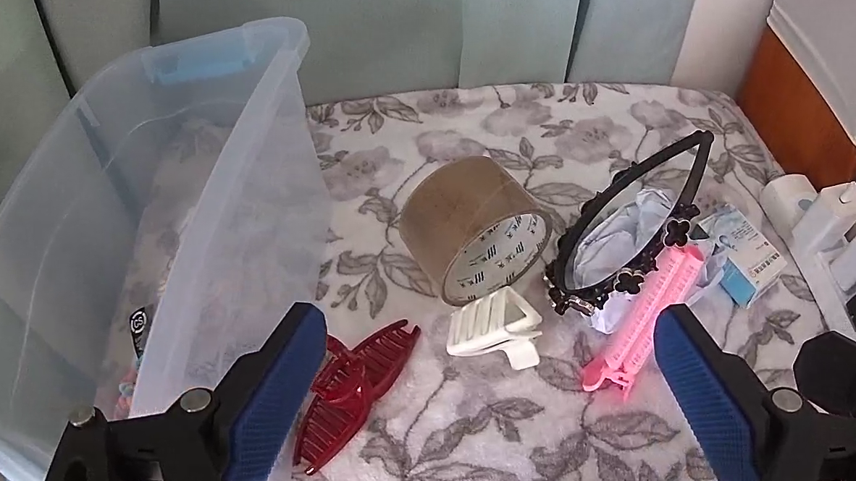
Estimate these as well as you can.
Going to the brown tape roll after the pink roller, would the gripper head left or right?
a) right b) left
b) left
Laying a cloth over one half of the frame, right or left, which half leaves the pink roller covered?
a) left b) right
b) right
